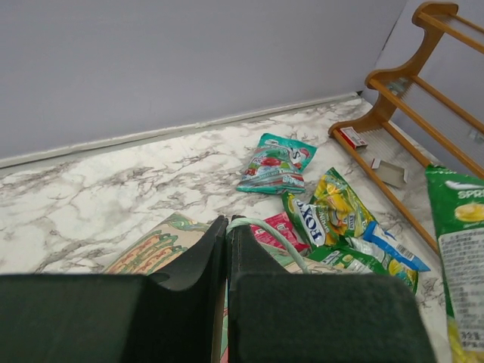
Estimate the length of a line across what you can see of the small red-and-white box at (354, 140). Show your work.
Real size: about 6.9 cm
Edge pixels: (343, 127), (362, 148)
Apparent size = sqrt((362 - 343)^2 + (148 - 127)^2) = 28 px
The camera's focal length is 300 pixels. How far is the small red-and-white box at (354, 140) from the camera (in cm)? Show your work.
Depth = focal length * real size / apparent size = 300 * 6.9 / 28 = 73.9 cm
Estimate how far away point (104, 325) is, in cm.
3.0
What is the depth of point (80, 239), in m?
0.463
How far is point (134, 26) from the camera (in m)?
0.489
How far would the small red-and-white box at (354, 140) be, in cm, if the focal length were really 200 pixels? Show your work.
Depth = focal length * real size / apparent size = 200 * 6.9 / 28 = 49.3 cm
